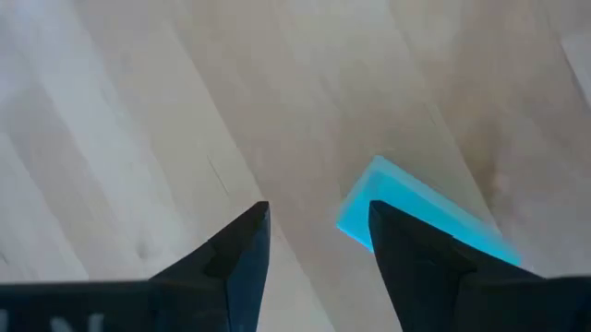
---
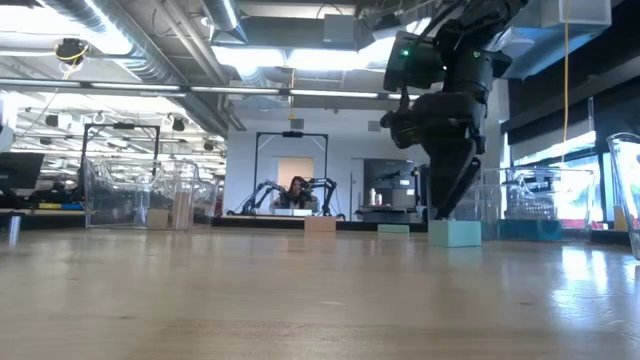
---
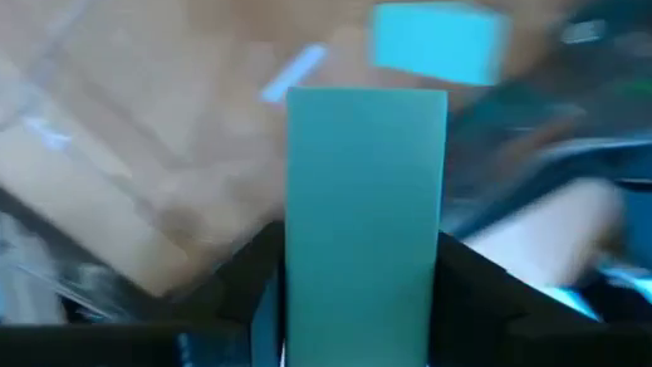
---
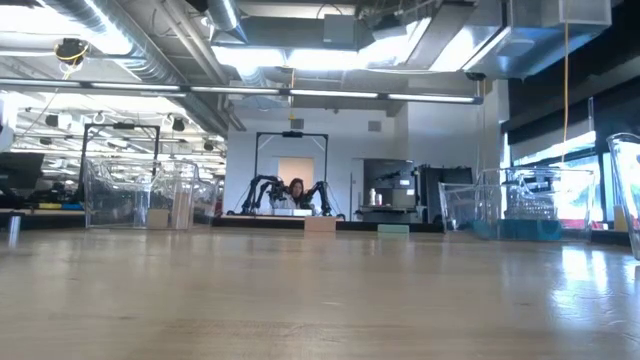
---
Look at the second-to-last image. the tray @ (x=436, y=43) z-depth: 201 mm.
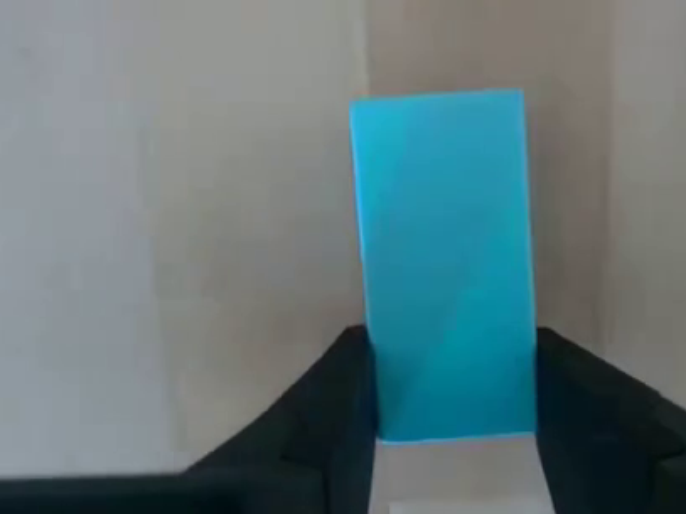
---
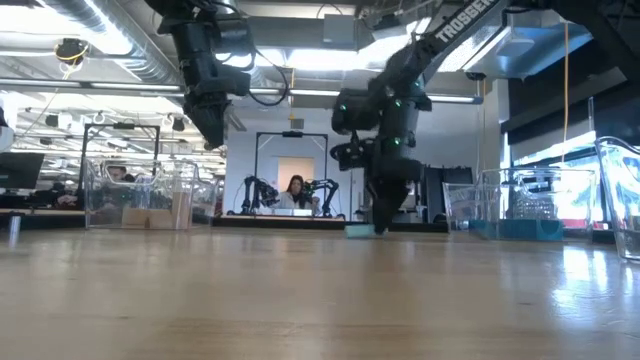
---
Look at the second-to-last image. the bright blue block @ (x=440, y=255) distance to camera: 90 mm.
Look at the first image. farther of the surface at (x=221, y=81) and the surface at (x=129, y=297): The surface at (x=221, y=81).
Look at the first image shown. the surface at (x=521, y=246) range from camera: 122 mm.
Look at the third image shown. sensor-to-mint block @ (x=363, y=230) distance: 77 mm.
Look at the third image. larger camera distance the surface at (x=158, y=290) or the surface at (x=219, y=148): The surface at (x=158, y=290).
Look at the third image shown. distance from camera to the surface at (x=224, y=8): 186 mm.
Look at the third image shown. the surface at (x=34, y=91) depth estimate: 195 mm.
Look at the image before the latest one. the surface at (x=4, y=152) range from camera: 115 mm.
